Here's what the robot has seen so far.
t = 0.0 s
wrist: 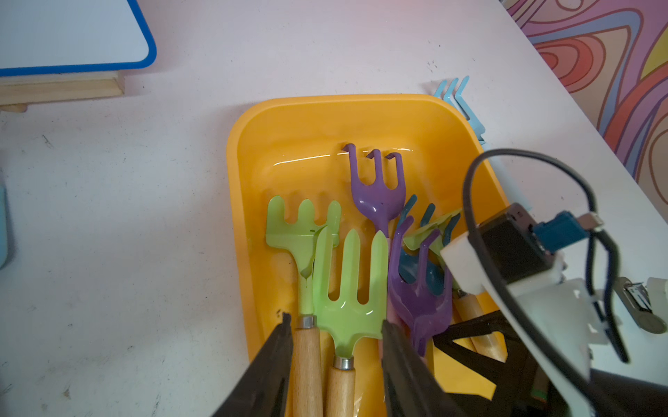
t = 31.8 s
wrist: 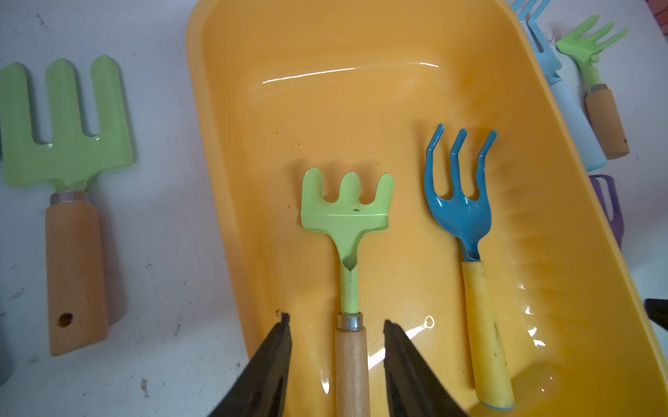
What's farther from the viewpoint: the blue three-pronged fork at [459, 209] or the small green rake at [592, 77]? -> small green rake
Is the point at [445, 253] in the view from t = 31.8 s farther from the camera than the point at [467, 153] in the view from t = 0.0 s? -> No.
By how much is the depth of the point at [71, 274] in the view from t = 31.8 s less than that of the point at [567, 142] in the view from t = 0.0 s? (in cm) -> 28
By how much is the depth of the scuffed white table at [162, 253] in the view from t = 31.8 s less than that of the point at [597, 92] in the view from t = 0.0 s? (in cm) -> 31
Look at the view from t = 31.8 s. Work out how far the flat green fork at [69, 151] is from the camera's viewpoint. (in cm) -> 16
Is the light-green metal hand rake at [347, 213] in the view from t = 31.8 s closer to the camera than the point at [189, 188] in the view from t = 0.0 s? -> Yes.
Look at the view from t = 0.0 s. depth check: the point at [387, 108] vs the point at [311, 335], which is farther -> point at [387, 108]
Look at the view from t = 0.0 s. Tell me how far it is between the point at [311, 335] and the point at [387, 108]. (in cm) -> 22
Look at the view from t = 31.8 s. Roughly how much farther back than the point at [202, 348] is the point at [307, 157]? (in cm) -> 4
